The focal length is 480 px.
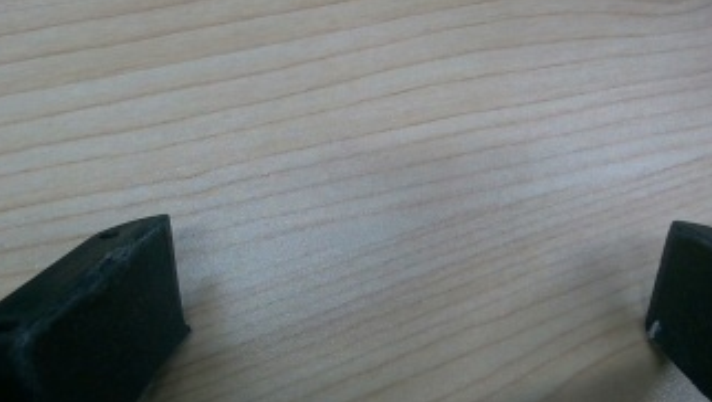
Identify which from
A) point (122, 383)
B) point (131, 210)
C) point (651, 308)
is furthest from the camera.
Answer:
point (131, 210)

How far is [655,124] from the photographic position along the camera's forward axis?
0.12 metres

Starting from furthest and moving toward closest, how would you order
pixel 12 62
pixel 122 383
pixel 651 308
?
pixel 12 62 → pixel 651 308 → pixel 122 383

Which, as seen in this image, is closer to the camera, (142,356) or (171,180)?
(142,356)

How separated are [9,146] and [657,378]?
15.8cm

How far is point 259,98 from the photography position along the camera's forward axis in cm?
12.8

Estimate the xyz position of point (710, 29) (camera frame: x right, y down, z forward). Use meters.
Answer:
(0.100, -0.048, 0.134)

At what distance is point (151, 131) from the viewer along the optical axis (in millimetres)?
124

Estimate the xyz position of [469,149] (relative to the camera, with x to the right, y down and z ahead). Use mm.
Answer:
(29, -13, 120)

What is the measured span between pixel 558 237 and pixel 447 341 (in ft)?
0.12

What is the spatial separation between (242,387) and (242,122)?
2.55 inches

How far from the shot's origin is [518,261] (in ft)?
0.35

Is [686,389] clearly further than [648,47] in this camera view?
No

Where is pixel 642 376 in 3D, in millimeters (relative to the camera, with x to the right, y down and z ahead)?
(58, 36, 94)

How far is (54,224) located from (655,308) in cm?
13.0

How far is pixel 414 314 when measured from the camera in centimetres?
10.1

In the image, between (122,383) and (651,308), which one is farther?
(651,308)

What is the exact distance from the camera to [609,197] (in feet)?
0.37

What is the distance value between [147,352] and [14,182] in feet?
0.23

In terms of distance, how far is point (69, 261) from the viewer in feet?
0.23

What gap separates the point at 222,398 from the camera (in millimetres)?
94

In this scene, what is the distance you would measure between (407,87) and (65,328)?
9.7 centimetres

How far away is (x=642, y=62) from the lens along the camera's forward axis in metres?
0.13
